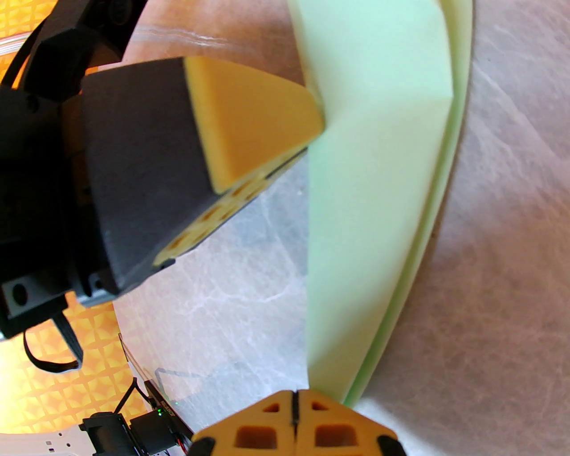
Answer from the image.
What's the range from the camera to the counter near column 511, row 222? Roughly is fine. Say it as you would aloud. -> five centimetres
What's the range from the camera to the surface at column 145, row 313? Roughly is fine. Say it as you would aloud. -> twenty-nine centimetres
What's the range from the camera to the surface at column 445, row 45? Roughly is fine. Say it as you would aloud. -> five centimetres
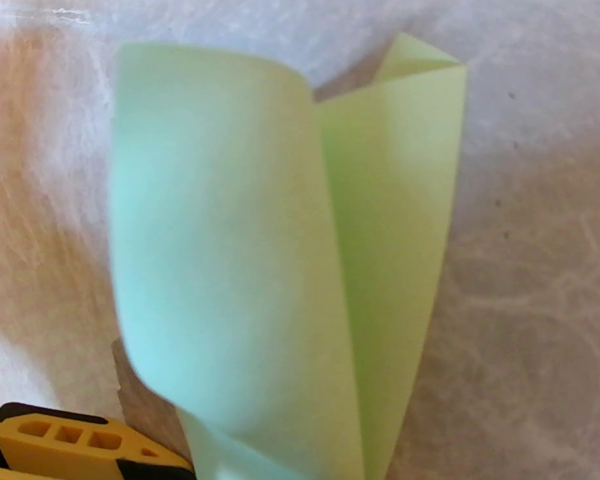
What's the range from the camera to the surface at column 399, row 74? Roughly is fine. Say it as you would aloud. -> six centimetres
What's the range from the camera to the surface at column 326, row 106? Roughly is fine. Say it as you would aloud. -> seven centimetres
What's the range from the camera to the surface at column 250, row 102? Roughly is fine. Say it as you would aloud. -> eight centimetres
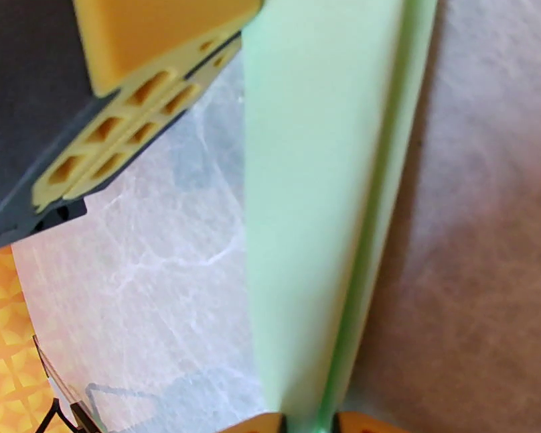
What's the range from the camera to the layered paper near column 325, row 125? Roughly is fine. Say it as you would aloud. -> eight centimetres
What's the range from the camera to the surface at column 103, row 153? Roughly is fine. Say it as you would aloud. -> eight centimetres
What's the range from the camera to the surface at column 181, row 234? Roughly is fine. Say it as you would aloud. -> fourteen centimetres
